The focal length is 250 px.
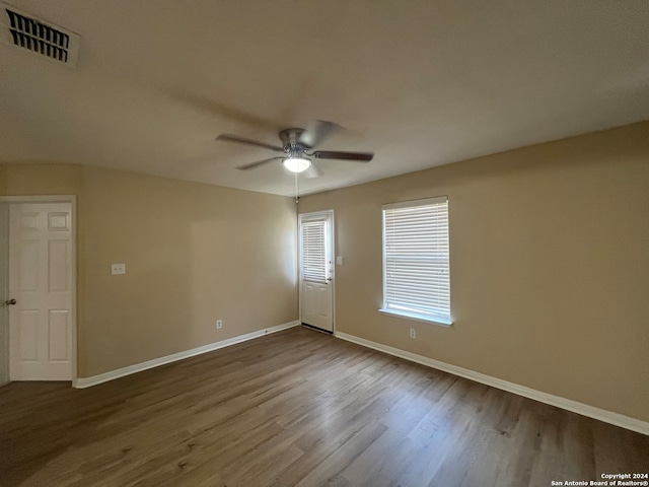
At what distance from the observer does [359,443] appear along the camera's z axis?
2029 mm

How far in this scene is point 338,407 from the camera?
249cm

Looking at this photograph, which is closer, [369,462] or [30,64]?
[30,64]

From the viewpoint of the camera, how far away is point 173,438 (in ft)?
6.93

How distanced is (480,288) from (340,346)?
219cm

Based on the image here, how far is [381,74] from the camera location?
149cm

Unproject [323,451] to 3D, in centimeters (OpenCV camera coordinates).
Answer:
(0, 160, 195)

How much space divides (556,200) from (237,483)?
356 centimetres

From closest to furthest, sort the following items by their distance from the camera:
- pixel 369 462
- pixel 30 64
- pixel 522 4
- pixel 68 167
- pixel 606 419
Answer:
pixel 522 4 < pixel 30 64 < pixel 369 462 < pixel 606 419 < pixel 68 167

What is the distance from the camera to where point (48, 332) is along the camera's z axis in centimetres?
308

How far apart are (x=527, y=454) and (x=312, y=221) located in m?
4.02

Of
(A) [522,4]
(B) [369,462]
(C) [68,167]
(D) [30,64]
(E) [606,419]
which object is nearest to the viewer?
(A) [522,4]

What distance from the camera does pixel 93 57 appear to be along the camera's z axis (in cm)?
132

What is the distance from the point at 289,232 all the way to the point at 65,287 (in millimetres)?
3263

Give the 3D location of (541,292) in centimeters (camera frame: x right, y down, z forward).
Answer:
(217, 49, 254)

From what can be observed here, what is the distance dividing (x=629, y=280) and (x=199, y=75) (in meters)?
3.60

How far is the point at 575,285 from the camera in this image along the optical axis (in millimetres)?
2375

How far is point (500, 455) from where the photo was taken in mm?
1900

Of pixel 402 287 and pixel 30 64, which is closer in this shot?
pixel 30 64

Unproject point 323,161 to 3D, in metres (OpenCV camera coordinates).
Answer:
(-0.01, -0.95, 2.97)

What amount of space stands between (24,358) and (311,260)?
402 cm

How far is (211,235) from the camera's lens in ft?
13.3
